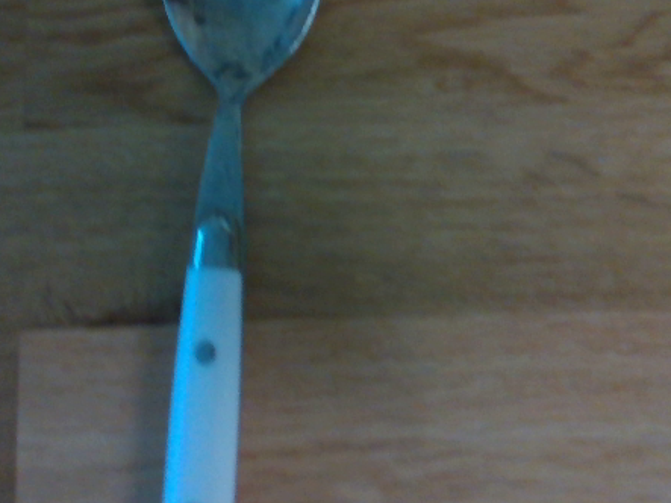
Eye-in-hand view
Q1. Camera distance of the spoon @ column 221, row 156? Reply in plain English.
A1. That's 22.7 cm.

Q2. If I drew a straight line from pixel column 529, row 50 to the spoon @ column 221, row 156, how long would it be? Reply in plain English.
A2. My estimate is 8.4 cm.

Q3. Need depth of pixel column 635, row 394 from the camera. Reply in plain English.
A3. 22.4 cm or so.

